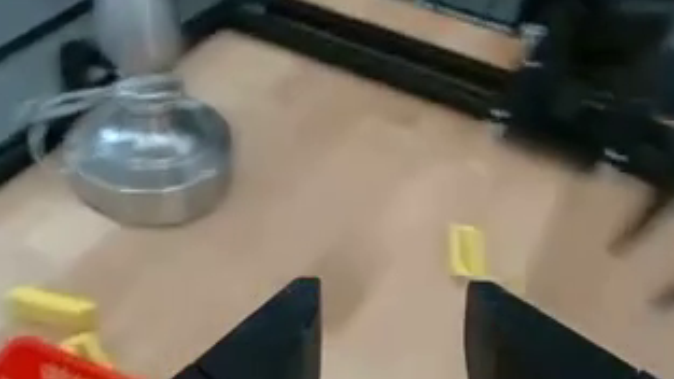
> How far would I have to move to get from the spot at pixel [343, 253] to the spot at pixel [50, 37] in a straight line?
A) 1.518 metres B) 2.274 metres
B) 2.274 metres
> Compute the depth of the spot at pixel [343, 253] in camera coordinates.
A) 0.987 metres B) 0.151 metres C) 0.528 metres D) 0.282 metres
C) 0.528 metres
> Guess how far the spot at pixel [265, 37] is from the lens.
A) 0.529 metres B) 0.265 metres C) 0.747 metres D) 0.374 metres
C) 0.747 metres
